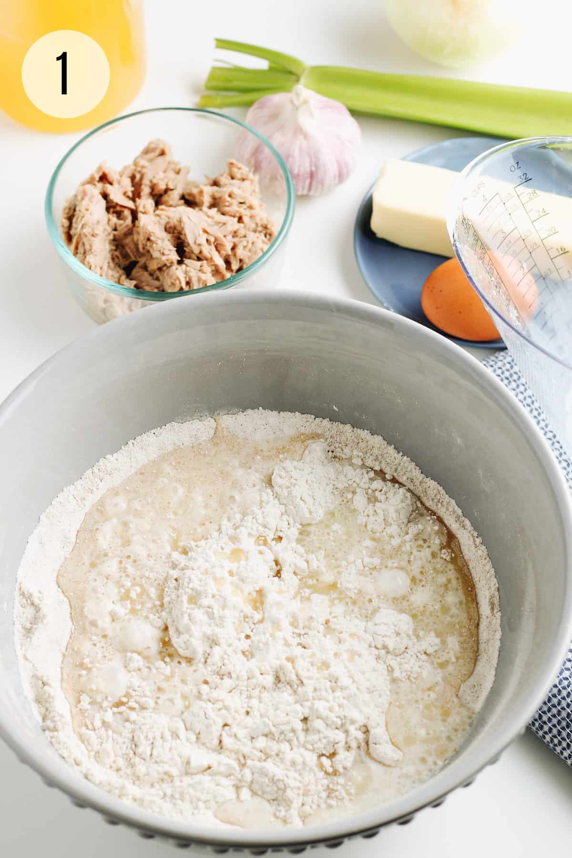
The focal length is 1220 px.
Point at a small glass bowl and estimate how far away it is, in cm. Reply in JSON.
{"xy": [201, 160], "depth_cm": 61.3}
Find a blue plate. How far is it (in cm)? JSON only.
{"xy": [403, 262], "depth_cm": 59.5}
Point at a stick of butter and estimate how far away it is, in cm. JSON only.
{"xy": [413, 206], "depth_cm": 58.2}
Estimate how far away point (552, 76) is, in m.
0.657
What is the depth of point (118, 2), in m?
0.585
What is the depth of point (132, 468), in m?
0.516
